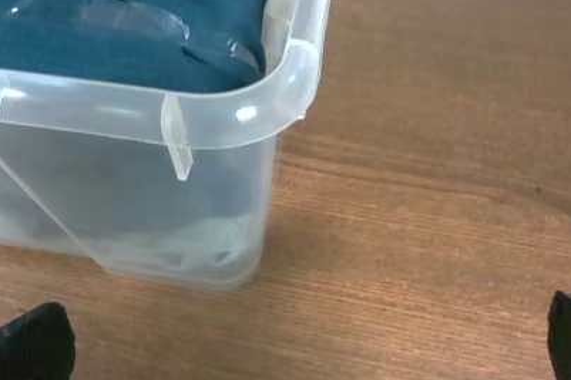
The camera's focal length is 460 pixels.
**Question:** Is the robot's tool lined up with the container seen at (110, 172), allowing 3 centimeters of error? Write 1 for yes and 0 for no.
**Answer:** 0

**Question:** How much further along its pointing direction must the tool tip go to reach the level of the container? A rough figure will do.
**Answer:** Depth-wise, along the approach, the container lies in front of the fingers by 7 centimeters.

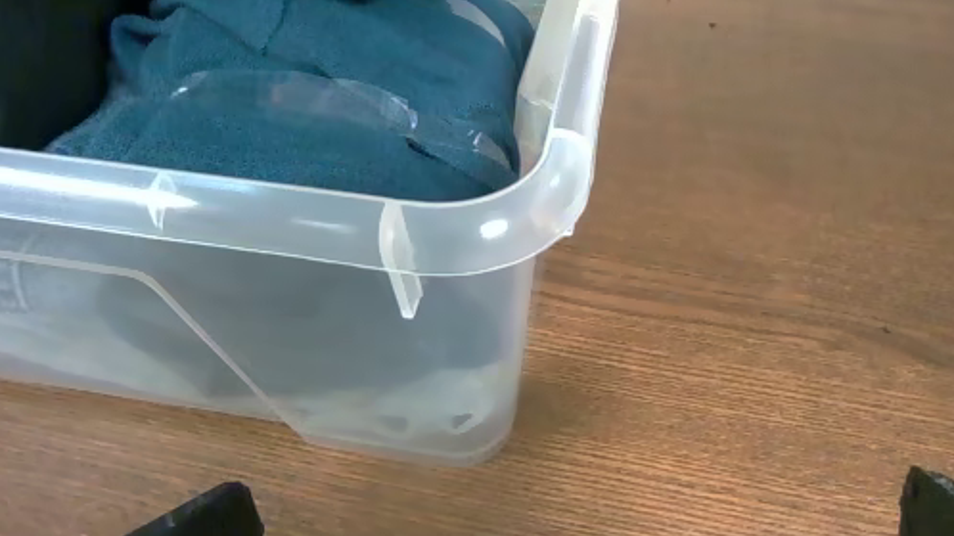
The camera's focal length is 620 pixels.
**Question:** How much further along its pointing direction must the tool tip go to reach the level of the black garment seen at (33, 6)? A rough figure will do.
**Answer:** Depth-wise, along the approach, the black garment seen at (33, 6) lies in front of the fingers by 13 centimeters.

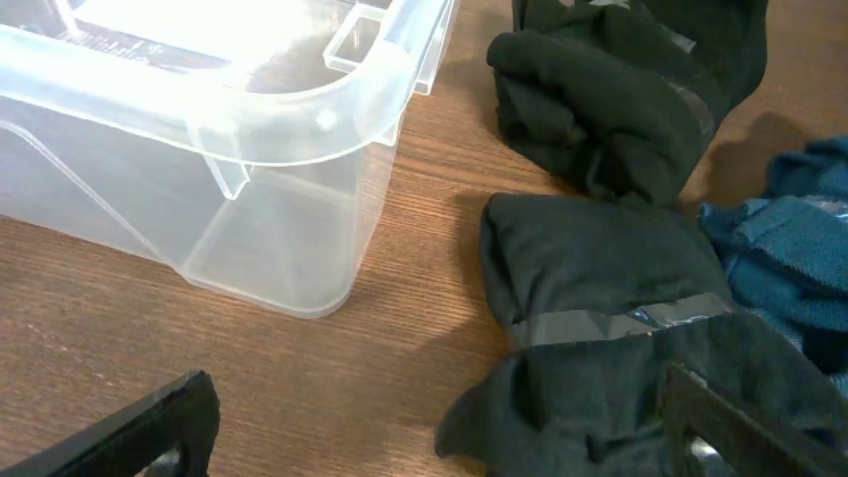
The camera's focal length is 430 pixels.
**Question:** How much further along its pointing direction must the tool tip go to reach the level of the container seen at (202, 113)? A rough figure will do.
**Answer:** Depth-wise, along the approach, the container lies in front of the fingers by 3 centimeters.

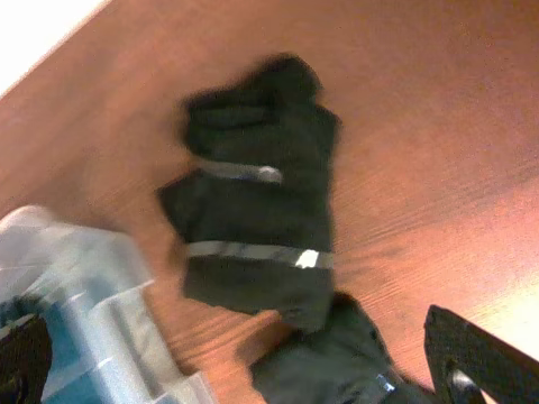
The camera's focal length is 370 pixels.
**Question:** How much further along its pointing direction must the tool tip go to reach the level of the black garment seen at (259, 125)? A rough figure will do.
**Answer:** Depth-wise, along the approach, the black garment seen at (259, 125) lies in front of the fingers by 23 centimeters.

